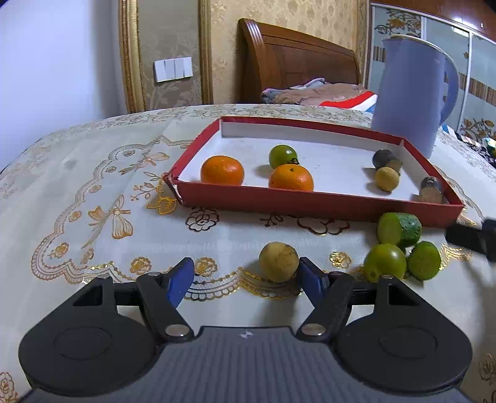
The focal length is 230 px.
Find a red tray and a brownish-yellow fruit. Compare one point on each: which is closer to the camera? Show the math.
Red tray: at (240, 140), depth: about 35.3 cm
Brownish-yellow fruit: at (278, 259), depth: about 13.7 cm
Comparison: 13.7 < 35.3
Closer: brownish-yellow fruit
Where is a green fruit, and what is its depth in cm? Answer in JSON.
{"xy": [384, 258], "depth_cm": 13.9}
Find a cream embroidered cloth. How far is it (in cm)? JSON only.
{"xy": [86, 206], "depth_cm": 22.4}
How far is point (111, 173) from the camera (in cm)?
28.4
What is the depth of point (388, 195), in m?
0.242
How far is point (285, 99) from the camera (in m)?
1.013
